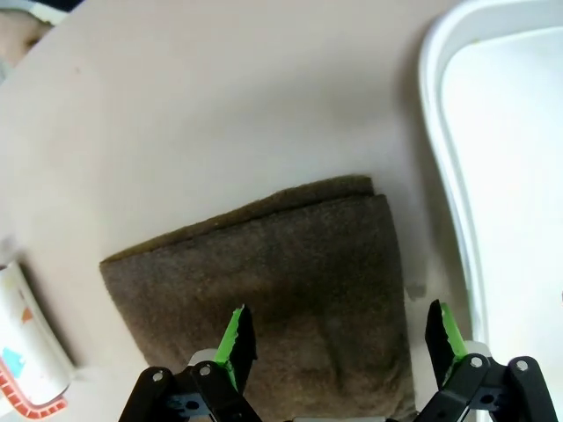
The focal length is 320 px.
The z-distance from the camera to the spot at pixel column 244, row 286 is 0.156 meters.
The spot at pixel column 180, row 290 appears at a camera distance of 0.164 meters.
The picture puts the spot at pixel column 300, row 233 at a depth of 0.144 meters.
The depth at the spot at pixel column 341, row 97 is 0.136 meters.
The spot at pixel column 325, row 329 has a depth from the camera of 0.154 meters.
